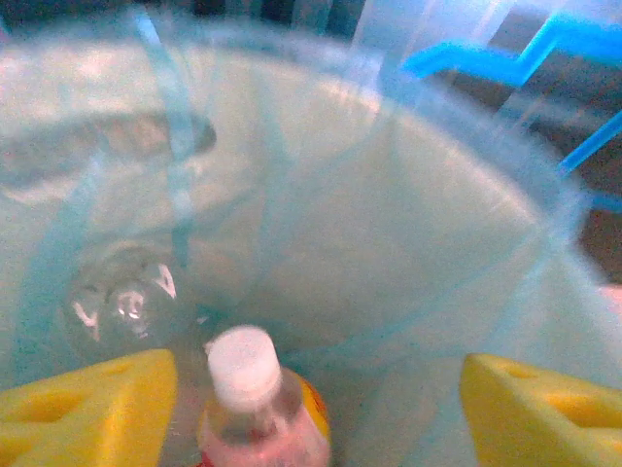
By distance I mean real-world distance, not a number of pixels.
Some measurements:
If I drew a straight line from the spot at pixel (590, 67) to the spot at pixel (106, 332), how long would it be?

35.4 centimetres.

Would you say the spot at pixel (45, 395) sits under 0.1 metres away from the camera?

Yes.

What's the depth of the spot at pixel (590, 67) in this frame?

26.1 centimetres.

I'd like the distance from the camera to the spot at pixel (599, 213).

39.6 centimetres.

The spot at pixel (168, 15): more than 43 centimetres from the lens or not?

No.

